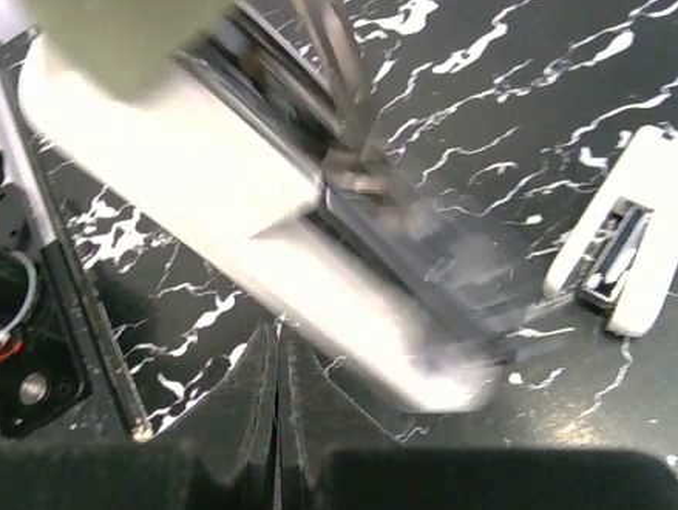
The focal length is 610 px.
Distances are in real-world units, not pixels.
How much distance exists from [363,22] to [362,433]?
39.9cm

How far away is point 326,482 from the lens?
36mm

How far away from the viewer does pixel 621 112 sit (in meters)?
0.361

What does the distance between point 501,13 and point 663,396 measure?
25.5 centimetres

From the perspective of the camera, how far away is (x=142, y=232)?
0.419 metres

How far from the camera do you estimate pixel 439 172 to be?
0.377m

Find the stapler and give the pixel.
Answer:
(254,180)

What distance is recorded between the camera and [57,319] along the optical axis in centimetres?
40.5

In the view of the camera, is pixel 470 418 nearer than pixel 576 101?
Yes

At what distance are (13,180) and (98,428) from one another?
0.752ft

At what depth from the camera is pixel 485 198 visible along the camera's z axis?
14.28 inches

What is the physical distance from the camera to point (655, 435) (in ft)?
0.974

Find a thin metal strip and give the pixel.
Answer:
(323,25)

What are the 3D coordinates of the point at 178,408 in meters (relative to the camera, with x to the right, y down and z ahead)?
(-0.099, 0.094, 0.363)

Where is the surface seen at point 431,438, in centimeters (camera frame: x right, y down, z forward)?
(4.8, 9.6, 32.1)

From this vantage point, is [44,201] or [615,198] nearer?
[615,198]

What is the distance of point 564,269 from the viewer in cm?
30.9

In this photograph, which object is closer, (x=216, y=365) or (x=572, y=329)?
(x=572, y=329)

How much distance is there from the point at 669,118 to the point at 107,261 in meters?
0.363
